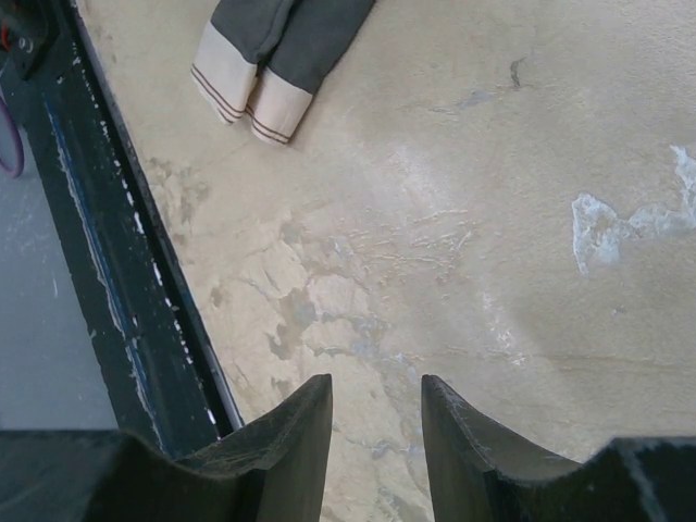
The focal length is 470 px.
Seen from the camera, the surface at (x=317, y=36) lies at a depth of 9.7 inches.
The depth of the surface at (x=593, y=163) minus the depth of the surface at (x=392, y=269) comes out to -2.3 inches.
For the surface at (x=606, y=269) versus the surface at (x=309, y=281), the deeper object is the surface at (x=309, y=281).
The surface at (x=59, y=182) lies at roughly 17.4 inches from the camera.
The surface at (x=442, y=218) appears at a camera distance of 8.9 inches.
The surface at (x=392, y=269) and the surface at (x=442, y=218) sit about 1.5 inches from each other.
